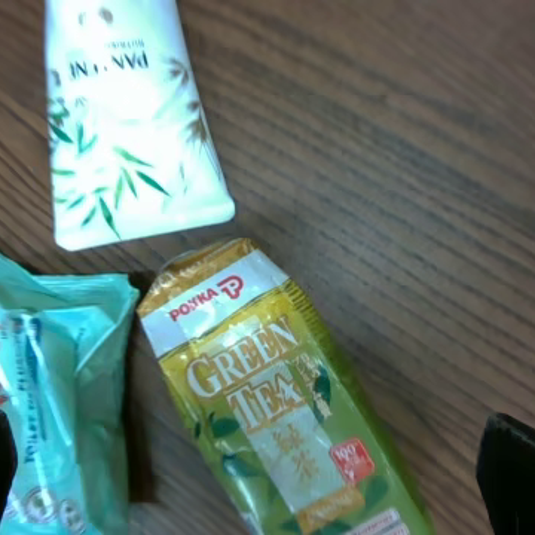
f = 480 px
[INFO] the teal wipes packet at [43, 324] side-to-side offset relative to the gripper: left 7.5 cm
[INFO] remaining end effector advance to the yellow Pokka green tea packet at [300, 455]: 5.9 cm
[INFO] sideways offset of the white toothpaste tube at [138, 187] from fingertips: left 4.3 cm
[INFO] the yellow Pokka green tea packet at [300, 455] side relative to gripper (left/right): right
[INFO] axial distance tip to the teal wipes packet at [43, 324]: 8.3 cm
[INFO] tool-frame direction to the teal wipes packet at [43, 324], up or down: down
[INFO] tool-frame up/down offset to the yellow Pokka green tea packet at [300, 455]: down 6.4 cm
